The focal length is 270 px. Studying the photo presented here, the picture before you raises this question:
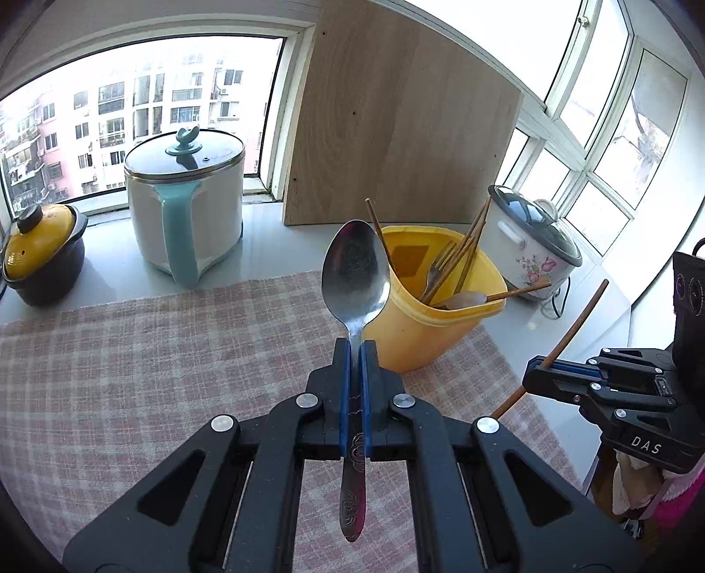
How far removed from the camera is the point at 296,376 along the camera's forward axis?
0.903 ft

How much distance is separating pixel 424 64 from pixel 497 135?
0.948ft

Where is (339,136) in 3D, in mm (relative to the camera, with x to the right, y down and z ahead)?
(-22, -227, 393)

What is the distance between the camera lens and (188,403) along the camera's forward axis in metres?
0.213

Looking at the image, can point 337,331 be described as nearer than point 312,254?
Yes

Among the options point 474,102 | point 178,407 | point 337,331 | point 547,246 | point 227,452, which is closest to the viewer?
point 227,452

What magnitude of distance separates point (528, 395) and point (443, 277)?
0.803 ft

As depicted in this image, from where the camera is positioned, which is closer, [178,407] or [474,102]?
[178,407]

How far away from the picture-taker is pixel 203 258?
0.306m

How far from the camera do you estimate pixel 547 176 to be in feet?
3.490

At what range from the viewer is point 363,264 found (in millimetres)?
143

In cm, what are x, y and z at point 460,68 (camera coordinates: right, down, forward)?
(20.9, -41.0, 38.2)

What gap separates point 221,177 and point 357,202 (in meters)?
0.275

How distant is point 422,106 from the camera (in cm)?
41.3

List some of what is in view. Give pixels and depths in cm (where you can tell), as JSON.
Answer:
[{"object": "steel spoon", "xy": [355, 273], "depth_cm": 14.2}, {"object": "chopstick", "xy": [574, 327]}, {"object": "yellow lid", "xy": [40, 260]}, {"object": "fork", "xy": [439, 264], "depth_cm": 31.5}, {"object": "wooden board", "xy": [396, 132], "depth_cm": 42.9}, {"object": "checked cloth", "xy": [154, 352], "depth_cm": 23.3}]

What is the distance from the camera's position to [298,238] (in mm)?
440

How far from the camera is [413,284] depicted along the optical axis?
346 mm

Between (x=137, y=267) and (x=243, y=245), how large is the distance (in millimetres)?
172
